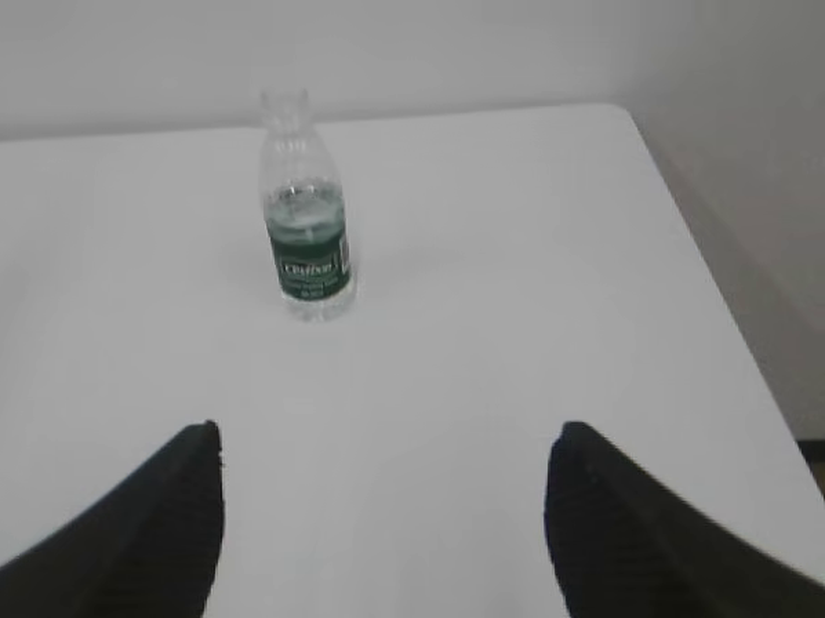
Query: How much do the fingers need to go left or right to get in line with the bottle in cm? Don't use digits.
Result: left four centimetres
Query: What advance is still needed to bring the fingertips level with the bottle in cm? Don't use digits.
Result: thirty-four centimetres
